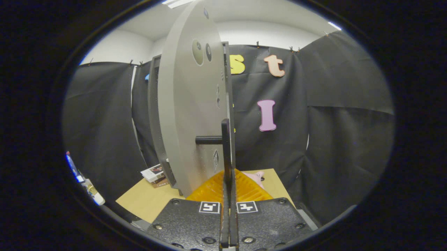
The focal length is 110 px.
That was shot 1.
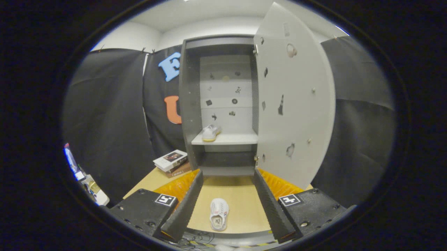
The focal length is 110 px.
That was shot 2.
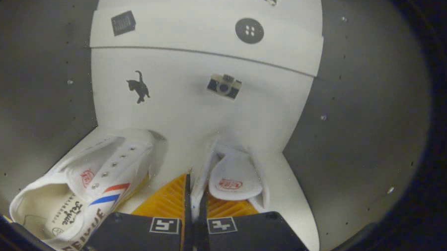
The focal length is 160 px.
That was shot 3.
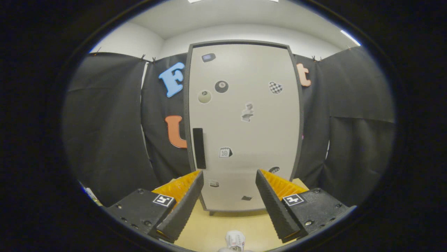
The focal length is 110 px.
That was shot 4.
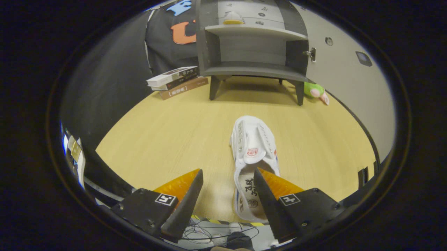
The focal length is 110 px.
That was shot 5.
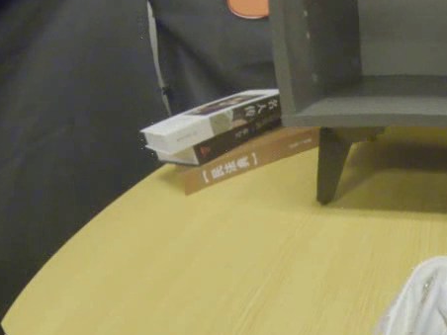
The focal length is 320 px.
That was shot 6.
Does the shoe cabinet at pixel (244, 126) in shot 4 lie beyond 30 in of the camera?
no
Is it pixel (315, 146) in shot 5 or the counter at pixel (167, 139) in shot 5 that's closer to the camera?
pixel (315, 146) in shot 5
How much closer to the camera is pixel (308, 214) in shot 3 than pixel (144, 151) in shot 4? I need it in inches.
29.1 in
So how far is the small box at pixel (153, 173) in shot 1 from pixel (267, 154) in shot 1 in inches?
36.4 in
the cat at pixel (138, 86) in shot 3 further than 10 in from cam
no
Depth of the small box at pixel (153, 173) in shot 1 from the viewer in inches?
26.5 in
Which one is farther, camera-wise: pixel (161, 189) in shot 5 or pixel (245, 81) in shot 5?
pixel (245, 81) in shot 5
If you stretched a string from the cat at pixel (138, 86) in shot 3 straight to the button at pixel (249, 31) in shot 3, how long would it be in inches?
7.1 in
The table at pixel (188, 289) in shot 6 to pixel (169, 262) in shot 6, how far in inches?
2.6 in
